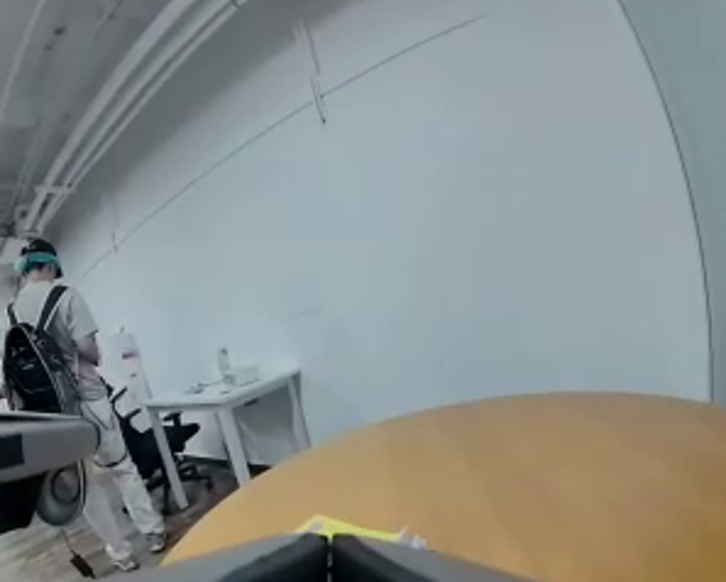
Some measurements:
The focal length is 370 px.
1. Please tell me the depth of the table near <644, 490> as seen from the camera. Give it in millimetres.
384 mm.
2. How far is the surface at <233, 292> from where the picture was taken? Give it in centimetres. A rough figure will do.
The surface at <233, 292> sits about 238 cm away.
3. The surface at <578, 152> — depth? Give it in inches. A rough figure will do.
Its depth is about 54 in.
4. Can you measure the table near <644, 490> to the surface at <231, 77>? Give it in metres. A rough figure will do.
It's about 2.84 m.
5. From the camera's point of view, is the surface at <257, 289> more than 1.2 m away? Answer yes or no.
Yes
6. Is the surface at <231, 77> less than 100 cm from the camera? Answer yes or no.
No
